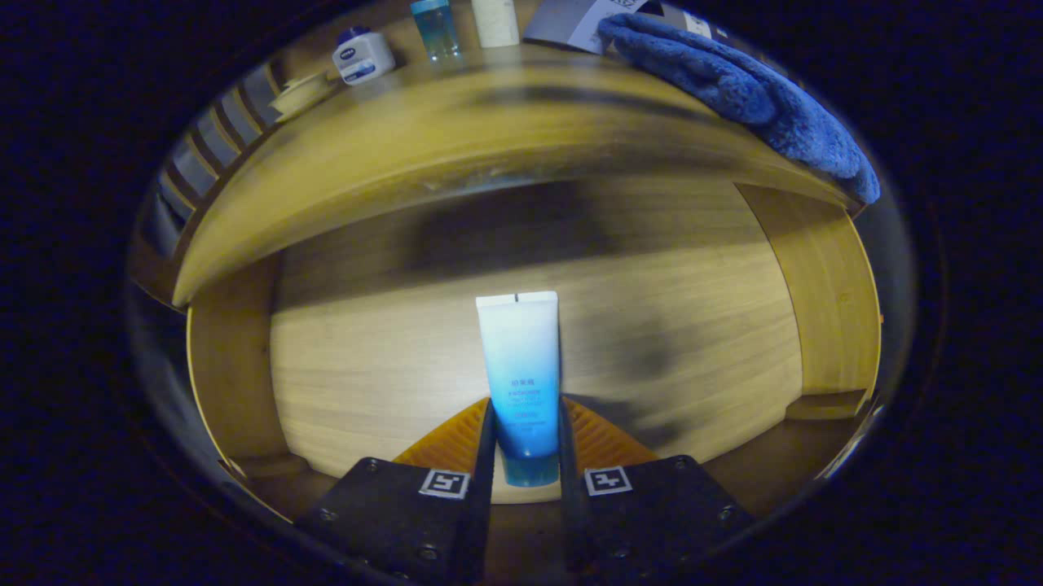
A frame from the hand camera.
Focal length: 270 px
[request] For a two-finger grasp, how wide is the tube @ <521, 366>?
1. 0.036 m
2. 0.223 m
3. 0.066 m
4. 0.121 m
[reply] 1
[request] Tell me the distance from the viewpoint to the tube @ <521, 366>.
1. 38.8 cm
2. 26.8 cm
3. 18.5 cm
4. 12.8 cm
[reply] 4
